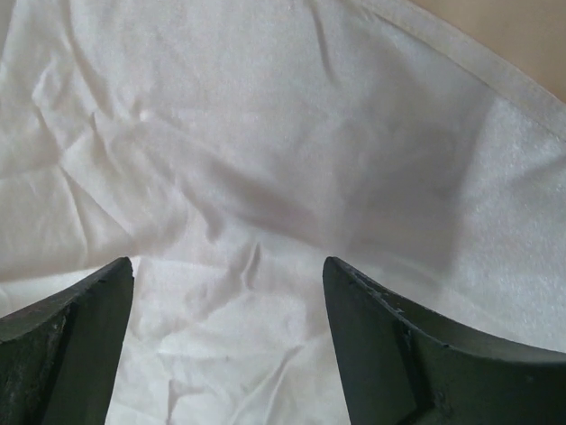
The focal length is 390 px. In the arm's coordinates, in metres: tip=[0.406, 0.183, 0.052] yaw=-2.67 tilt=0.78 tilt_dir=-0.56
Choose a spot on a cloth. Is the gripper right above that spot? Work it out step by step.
Cloth: pixel (223, 135)
Going straight down, the gripper lands at: (263, 241)
Offset right in the picture ≈ -0.020 m
Offset up in the picture ≈ 0.047 m
Picture right, in the arm's axes = (cos(yaw), sin(yaw)) = (cos(-2.67), sin(-2.67)) = (-0.891, -0.454)
Picture up, in the arm's axes = (-sin(yaw), cos(yaw)) = (0.454, -0.891)
Move = offset right × picture right + offset up × picture up = -0.020 × (-0.891, -0.454) + 0.047 × (0.454, -0.891) = (0.039, -0.033) m
Target = tip + move = (0.406, 0.183) + (0.039, -0.033) = (0.445, 0.150) m
Length of the move = √(0.039² + (-0.033)²) = 0.051 m
Lined up (within 0.02 m)? 0.051 ≥ 0.02, so no
